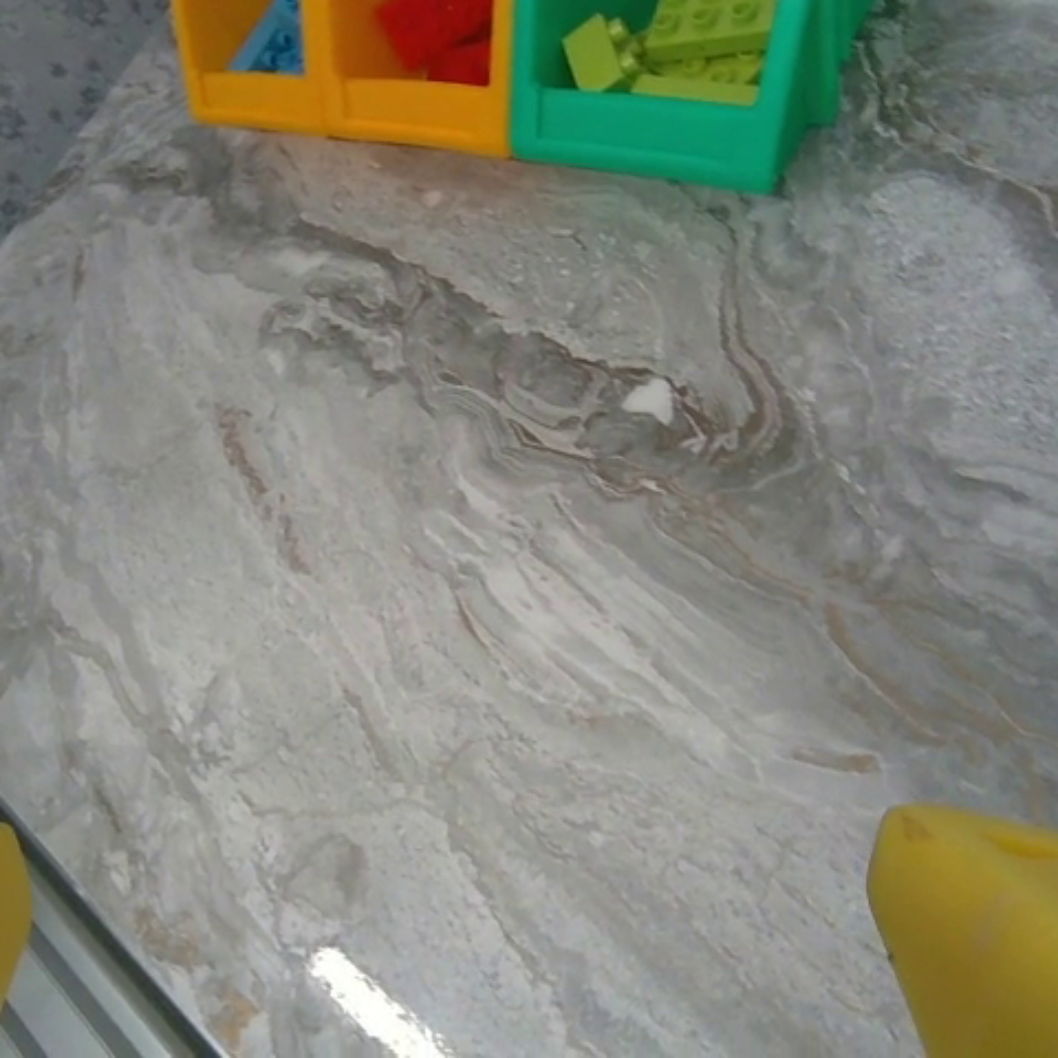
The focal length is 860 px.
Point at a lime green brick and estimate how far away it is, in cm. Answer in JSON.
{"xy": [600, 49], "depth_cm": 36.0}
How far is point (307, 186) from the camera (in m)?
0.492
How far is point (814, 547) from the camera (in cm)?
28.9
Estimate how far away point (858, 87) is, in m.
0.353
